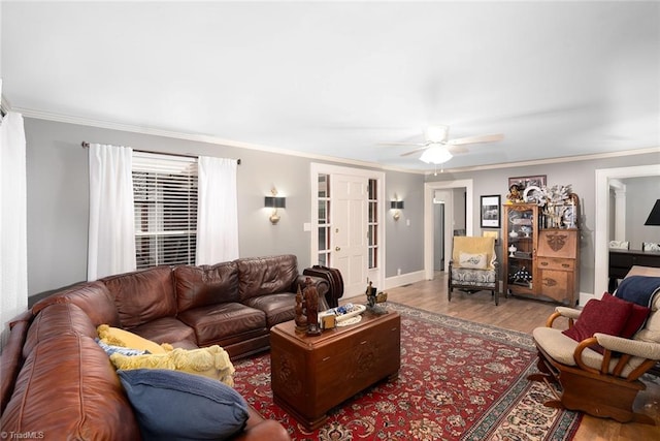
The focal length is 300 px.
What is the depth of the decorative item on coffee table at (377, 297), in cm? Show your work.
Edge pixels: (371, 281), (372, 313)
Physical size ≈ 27.8 cm
Size in pixels = √((372 − 371)² + (313 − 281)²) = 32 px
Distance = focal length × physical size / size in pixels = 300 × 27.8 / 32 = 260.6 cm
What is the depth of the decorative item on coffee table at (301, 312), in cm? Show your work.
Edge pixels: (300, 285), (300, 333)
Physical size ≈ 35.6 cm
Size in pixels = 333 − 285 = 48 px
Distance = focal length × physical size / size in pixels = 300 × 35.6 / 48 = 222.5 cm
